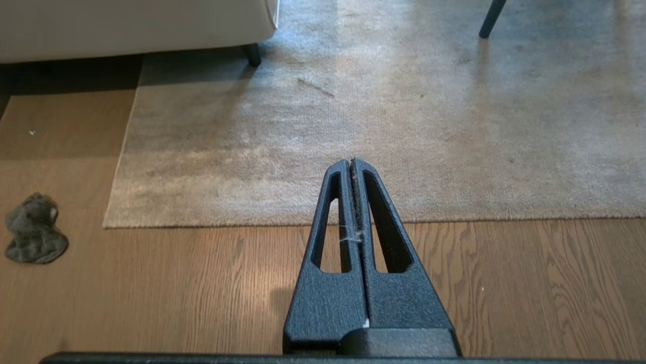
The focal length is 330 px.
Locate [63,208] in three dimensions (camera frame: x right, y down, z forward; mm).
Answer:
(-651, 56, 805)

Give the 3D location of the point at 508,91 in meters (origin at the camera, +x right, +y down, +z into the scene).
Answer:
(0.454, -0.232, 0.795)

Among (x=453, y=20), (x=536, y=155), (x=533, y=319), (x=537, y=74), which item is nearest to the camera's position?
(x=533, y=319)

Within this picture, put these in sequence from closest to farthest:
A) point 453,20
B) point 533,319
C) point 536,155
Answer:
point 533,319 < point 536,155 < point 453,20

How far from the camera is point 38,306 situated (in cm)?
72.8

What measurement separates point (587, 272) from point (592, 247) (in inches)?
2.17

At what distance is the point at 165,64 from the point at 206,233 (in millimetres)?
525

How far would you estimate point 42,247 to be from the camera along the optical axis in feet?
2.47

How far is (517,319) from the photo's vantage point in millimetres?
622

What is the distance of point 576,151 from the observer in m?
0.73

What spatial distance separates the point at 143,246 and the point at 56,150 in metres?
0.40

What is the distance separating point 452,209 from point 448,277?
14.6 cm

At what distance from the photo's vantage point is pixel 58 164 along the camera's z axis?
0.85 meters

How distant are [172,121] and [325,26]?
19.68 inches

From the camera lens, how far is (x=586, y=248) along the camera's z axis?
26.03 inches

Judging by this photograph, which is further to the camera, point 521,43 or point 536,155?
point 521,43

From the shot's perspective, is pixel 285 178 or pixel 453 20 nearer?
pixel 285 178

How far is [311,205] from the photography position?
0.74 meters

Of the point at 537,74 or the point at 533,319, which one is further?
the point at 537,74

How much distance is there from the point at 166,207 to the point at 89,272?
223mm

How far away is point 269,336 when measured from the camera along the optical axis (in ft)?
2.16

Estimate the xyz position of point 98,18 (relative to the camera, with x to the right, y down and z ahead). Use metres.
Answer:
(-0.471, -0.348, 0.670)

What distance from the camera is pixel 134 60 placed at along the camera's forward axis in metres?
0.94
